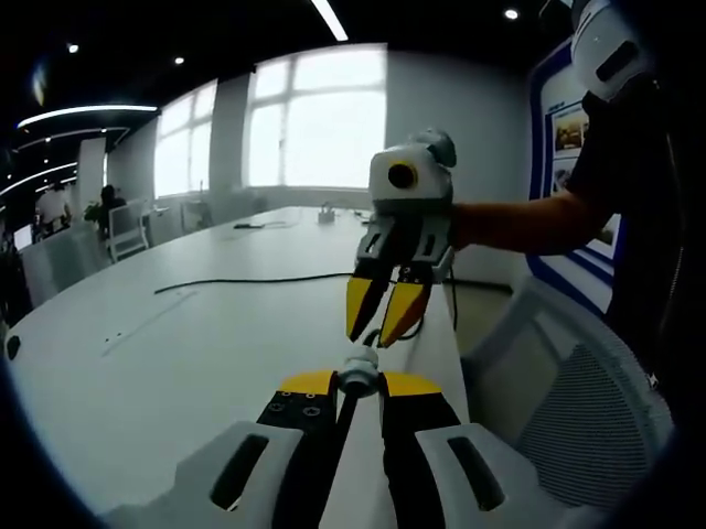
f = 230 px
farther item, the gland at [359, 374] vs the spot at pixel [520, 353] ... The spot at pixel [520, 353]
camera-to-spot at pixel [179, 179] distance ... 9.4 ft
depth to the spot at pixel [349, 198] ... 8.0 ft
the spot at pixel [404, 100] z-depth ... 6.3 ft
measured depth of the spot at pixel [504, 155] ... 6.0 ft
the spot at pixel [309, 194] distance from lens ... 8.2 ft
